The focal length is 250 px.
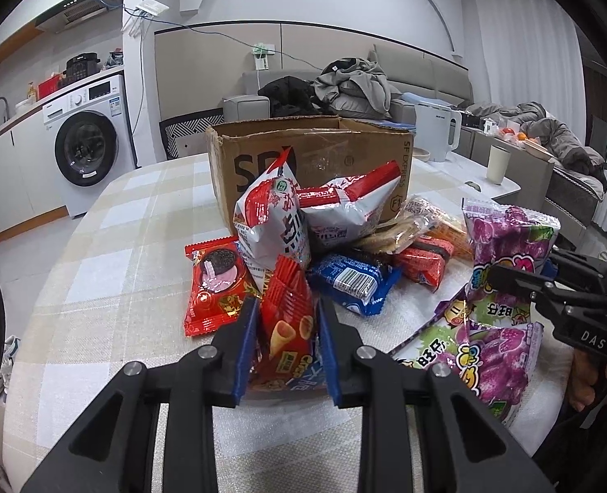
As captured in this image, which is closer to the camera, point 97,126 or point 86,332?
point 86,332

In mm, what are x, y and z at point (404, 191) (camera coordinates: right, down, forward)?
(114, -61, 262)

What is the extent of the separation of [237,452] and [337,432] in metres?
0.06

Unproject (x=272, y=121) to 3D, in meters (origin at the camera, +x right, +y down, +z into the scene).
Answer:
(-0.042, -0.172, 0.316)

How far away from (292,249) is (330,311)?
61 mm

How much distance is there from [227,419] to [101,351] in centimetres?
11.4

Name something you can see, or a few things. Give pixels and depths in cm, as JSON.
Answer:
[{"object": "blue cookie pack", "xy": [354, 281], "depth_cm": 17.5}, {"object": "washing machine", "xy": [88, 142], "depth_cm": 105.2}, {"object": "cup", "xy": [499, 165], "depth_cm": 68.8}, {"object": "open cardboard box", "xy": [317, 159], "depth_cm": 20.8}, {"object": "red Oreo pack", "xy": [214, 285], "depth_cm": 17.2}, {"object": "red cone-snack bag", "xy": [290, 335], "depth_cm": 10.3}]

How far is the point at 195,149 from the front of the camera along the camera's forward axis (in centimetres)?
186.2

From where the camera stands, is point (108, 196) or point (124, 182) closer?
point (108, 196)

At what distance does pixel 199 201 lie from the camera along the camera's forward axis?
1.122 ft

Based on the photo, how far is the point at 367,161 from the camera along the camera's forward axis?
227mm

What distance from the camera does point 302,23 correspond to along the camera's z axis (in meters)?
1.57

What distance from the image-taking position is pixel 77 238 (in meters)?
0.26

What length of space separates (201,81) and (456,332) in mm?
2192

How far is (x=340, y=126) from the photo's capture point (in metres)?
0.35

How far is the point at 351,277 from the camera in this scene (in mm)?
179

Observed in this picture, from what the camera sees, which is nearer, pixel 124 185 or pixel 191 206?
pixel 191 206

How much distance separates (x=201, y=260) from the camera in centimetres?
19.2
